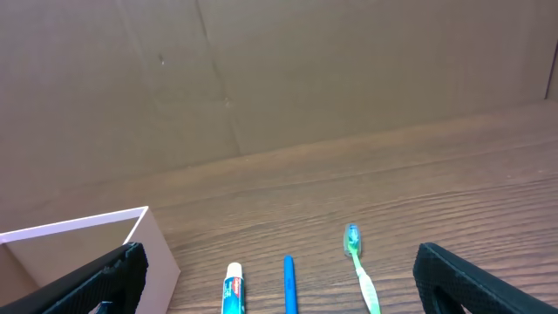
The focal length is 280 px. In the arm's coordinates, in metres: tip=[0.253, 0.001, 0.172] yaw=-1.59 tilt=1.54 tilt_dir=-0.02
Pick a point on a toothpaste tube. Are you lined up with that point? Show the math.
Toothpaste tube: pixel (233, 284)
Going straight down, the gripper lands: below the picture
Offset right in the picture ≈ -0.080 m
Offset up in the picture ≈ 0.135 m
Picture right, in the arm's axes = (cos(yaw), sin(yaw)) = (cos(-1.59), sin(-1.59)) = (-0.019, -1.000)
Picture up, in the arm's axes = (-sin(yaw), cos(yaw)) = (1.000, -0.019)
Move = offset right × picture right + offset up × picture up = -0.080 × (-0.019, -1.000) + 0.135 × (1.000, -0.019) = (0.137, 0.077) m
Target = tip + move = (0.253, 0.001) + (0.137, 0.077) = (0.390, 0.078) m
Distance to move = √(0.137² + 0.077²) = 0.157 m
Lined up (within 0.02 m)? 0.157 ≥ 0.02, so no
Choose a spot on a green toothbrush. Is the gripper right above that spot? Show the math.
Green toothbrush: pixel (351, 239)
Going straight down, the gripper lands: below the picture
Offset right in the picture ≈ 0.054 m
Offset up in the picture ≈ 0.180 m
Picture right, in the arm's axes = (cos(yaw), sin(yaw)) = (cos(-1.59), sin(-1.59)) = (-0.019, -1.000)
Picture up, in the arm's axes = (-sin(yaw), cos(yaw)) = (1.000, -0.019)
Move = offset right × picture right + offset up × picture up = 0.054 × (-0.019, -1.000) + 0.180 × (1.000, -0.019) = (0.179, -0.057) m
Target = tip + move = (0.253, 0.001) + (0.179, -0.057) = (0.432, -0.056) m
Distance to move = √(0.179² + (-0.057)²) = 0.188 m
Lined up (within 0.02 m)? 0.188 ≥ 0.02, so no
